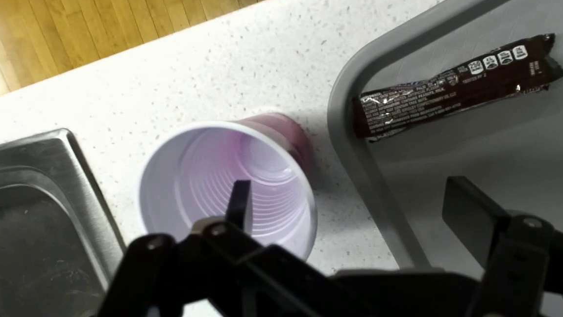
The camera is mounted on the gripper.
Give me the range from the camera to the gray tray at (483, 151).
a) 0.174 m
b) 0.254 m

b

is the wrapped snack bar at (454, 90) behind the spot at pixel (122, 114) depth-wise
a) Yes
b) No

b

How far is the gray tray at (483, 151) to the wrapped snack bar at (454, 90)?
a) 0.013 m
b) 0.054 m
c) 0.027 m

b

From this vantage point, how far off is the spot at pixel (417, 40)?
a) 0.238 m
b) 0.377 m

a

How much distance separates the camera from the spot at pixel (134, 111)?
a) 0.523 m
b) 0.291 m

b

